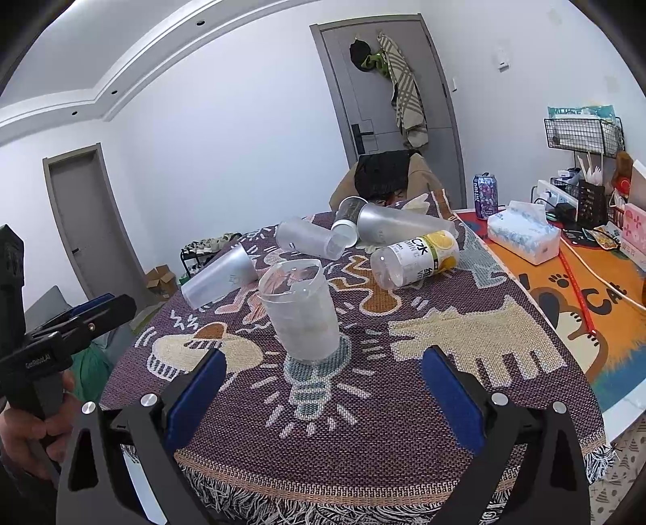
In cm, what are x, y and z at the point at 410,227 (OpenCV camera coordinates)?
(16.5, -9.3, 44.3)

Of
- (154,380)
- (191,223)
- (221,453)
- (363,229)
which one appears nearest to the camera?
(221,453)

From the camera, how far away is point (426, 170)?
0.902 metres

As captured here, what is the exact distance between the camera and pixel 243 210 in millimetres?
2025

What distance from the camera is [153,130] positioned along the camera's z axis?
1.666m

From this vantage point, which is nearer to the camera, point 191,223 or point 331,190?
point 331,190

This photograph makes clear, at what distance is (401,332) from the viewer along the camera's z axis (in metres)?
0.281

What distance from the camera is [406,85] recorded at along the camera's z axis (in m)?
1.271

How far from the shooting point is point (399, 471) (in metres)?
0.142

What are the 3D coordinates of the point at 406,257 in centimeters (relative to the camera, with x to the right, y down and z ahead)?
(11.6, -2.6, 33.1)

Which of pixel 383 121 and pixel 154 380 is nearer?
pixel 154 380

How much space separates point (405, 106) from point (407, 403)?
70.55 inches

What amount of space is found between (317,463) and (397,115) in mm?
1926

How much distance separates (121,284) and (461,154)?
354.5 cm

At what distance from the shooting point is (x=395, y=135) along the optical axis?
1.588 meters

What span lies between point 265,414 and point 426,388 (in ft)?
0.536

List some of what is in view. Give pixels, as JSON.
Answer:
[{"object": "stepped white ceiling moulding", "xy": [121, 80]}]

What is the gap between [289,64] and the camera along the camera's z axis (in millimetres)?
1383
